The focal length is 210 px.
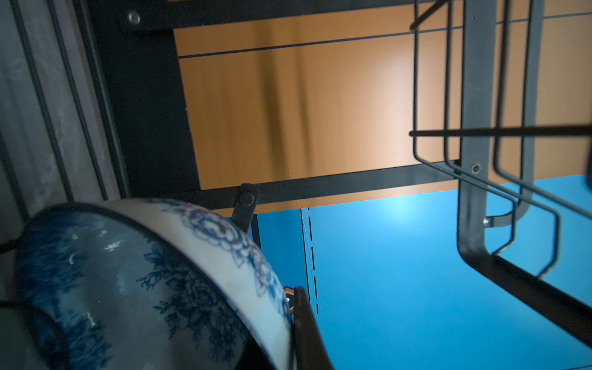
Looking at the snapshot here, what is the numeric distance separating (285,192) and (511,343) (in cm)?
51.0

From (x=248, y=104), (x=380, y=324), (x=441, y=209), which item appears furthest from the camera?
(x=380, y=324)

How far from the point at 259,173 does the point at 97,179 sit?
190mm

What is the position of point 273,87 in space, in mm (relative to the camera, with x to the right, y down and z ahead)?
(-21, -117, 283)

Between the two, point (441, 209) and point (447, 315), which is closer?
point (441, 209)

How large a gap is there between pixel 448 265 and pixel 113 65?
0.455 metres

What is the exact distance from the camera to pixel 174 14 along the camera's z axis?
4.47 inches

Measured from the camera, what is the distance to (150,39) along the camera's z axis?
4.68 inches

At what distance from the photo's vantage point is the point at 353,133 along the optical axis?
11.55 inches

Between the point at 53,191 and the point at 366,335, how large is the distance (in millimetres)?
419

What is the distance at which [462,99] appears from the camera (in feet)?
0.391

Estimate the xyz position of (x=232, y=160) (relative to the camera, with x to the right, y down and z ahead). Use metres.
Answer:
(-0.080, -0.024, 0.295)

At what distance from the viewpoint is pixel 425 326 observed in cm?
34.4

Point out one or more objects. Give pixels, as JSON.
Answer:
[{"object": "blue-white floral bowl", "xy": [144, 281]}]

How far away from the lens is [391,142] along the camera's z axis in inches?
11.65

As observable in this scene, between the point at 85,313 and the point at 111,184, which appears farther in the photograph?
the point at 111,184

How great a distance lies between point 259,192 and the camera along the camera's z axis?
125 mm

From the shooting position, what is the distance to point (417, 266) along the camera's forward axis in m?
0.329
